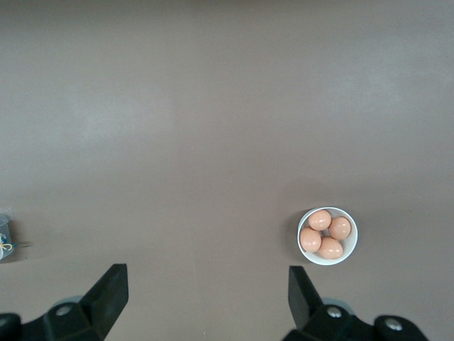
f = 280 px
Prompt: How far do the fingertips need to slide left or right to match up with the tan-orange egg at (339, 229)? Tell me briefly.
Response: Something like 231 mm right.

Prompt: Along the approach vector, what's the offset from the TCP to the tan-orange egg at (339, 229)? Tell me briefly.
Response: Around 360 mm to go.

